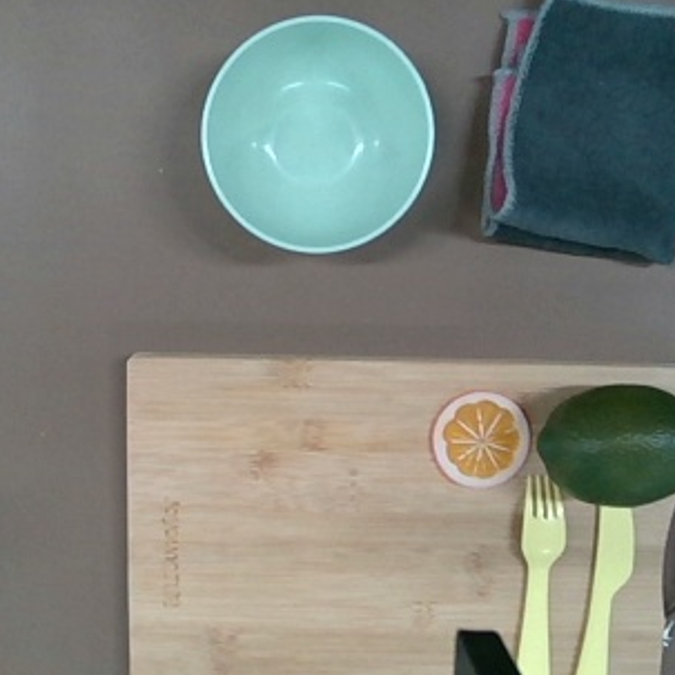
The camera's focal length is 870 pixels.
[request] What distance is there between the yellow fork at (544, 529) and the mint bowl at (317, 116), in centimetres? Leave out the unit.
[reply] 27.4
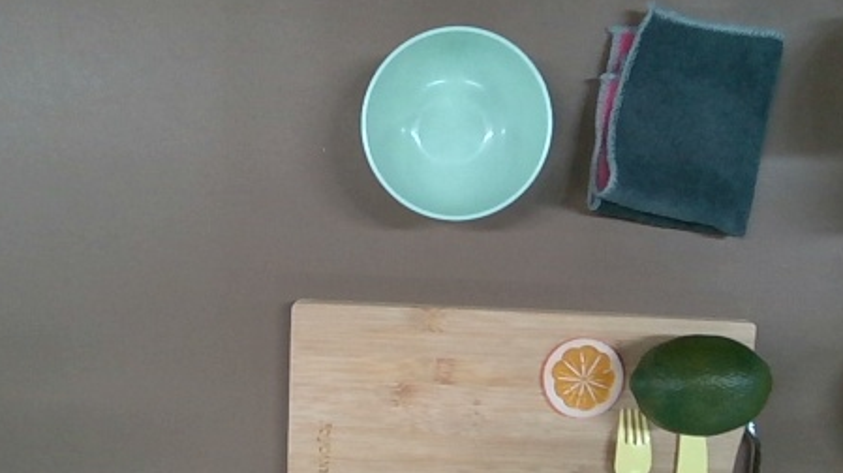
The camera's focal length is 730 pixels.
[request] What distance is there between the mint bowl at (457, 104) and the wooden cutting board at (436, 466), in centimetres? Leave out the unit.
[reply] 25.8
